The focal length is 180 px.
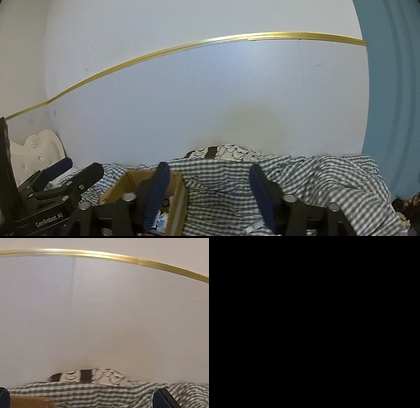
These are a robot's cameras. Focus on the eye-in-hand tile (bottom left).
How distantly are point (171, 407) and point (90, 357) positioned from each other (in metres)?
0.510

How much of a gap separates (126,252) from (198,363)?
22.09 inches

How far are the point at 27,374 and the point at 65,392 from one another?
169mm

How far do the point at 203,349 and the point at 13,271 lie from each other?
2.651 ft

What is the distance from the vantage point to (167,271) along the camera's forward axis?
592 millimetres

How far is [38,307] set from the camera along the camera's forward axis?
515 millimetres

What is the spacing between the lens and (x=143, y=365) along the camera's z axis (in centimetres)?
63.5

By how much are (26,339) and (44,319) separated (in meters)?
0.090

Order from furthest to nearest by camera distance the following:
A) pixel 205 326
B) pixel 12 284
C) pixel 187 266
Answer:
pixel 205 326
pixel 187 266
pixel 12 284

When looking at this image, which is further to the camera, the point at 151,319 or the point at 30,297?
the point at 151,319

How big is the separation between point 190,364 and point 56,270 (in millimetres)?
648

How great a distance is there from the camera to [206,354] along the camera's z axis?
70.6cm

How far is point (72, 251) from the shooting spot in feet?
1.669

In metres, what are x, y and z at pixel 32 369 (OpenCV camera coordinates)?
(-0.242, 0.157, 0.543)

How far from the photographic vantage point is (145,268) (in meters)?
0.572

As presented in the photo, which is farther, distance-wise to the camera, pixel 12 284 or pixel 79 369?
pixel 79 369

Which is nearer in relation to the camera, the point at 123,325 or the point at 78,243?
the point at 78,243

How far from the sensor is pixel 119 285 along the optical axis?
562mm

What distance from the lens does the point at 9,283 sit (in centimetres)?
48.0

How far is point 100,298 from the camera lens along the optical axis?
555 mm

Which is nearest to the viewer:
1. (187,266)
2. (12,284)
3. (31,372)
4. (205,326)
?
(12,284)

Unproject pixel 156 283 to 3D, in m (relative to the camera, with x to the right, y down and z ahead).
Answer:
(0.183, -0.140, 0.589)

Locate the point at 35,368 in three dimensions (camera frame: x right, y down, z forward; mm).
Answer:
(-231, 153, 546)
